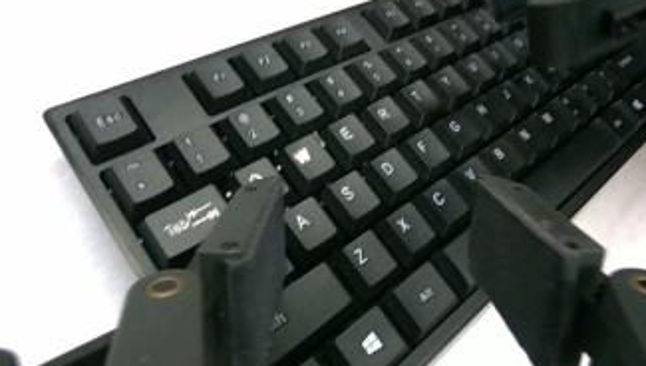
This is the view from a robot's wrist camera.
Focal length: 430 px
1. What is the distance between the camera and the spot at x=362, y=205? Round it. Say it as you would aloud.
Fourteen centimetres.
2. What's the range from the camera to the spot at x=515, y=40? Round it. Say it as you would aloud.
Twenty centimetres.
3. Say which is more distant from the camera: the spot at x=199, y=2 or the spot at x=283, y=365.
The spot at x=199, y=2.
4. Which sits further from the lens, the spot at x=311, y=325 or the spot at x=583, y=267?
The spot at x=311, y=325.
